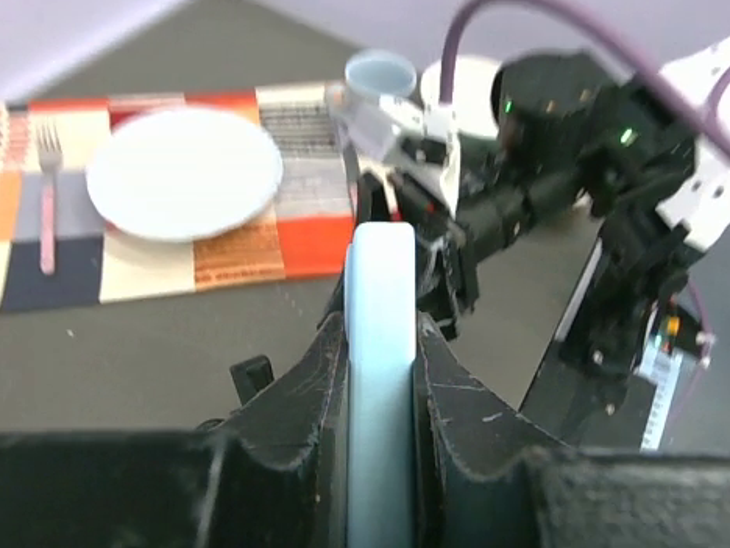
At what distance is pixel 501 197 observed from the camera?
1.309 ft

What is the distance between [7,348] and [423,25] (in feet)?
2.258

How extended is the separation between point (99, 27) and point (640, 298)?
79.2 centimetres

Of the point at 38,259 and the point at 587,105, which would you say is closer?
the point at 587,105

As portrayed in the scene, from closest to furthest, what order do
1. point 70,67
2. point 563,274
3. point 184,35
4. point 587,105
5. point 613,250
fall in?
point 587,105 < point 613,250 < point 563,274 < point 70,67 < point 184,35

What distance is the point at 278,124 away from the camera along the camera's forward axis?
0.782 metres

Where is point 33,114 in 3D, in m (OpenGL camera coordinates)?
(-0.406, 0.195, -0.742)

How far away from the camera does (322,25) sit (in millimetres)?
951

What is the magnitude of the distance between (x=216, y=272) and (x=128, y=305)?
0.297 feet

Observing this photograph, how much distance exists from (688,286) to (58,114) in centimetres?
78.5

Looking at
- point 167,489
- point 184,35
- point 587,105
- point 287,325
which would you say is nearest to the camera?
point 167,489

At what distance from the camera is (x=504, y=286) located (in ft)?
2.212

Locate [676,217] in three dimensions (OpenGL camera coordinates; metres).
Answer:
(0.274, 0.049, -0.525)

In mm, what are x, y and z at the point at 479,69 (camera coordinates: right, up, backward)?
(152, 271, -794)

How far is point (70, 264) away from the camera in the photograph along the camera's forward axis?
0.631 meters

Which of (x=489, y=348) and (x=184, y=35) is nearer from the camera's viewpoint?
(x=489, y=348)

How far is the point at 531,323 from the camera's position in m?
0.649

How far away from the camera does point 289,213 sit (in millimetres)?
701

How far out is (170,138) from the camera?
715mm

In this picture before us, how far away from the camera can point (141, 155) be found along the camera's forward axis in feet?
2.283

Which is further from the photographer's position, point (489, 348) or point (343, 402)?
point (489, 348)

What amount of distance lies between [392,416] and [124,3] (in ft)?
3.091

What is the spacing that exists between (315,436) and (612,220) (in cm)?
54.8
